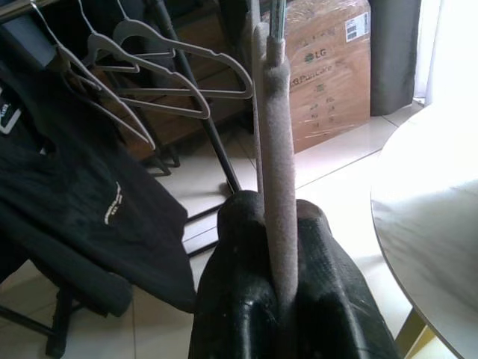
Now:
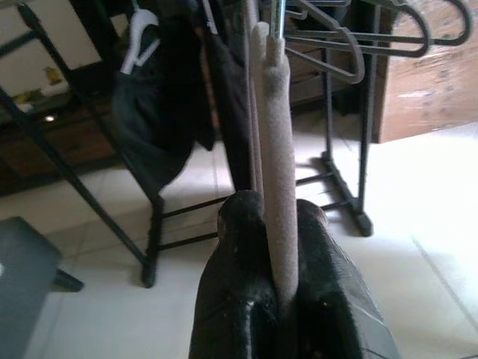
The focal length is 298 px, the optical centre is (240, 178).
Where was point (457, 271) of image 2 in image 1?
hidden
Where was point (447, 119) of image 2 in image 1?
[339, 125]
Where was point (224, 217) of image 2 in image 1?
on the gripper
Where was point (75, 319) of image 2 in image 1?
out of view
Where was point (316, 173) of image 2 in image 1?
[223, 201]
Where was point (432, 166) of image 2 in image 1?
[330, 175]
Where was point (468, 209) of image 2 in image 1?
[361, 216]
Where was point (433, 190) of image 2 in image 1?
[330, 201]
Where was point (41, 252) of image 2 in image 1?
out of view
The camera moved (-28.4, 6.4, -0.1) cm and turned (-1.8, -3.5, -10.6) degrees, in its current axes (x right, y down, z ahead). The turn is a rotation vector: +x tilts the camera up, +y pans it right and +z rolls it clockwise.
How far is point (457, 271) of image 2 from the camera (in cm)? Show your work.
Same point in image 1: hidden, so can't triangulate
Depth by eye ≈ 74.8 cm
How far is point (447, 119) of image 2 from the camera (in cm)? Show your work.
Same point in image 1: (339, 125)
Lens distortion: small
Without the rotation = (339, 125) rotated by (1.8, 3.5, 10.6) degrees = (369, 135)
Shift in x = 369 - 447 = -78 px
Pixels from centre = 369 - 240 = 129 px
Depth = (focal length · move right - pixels from centre · move ahead) / shift = (298 · (-28.4) - 129 · (-0.1)) / (-78) = (-8463.2 - (-12.9)) / (-78) = -8450.3 / (-78) = 108.3 cm
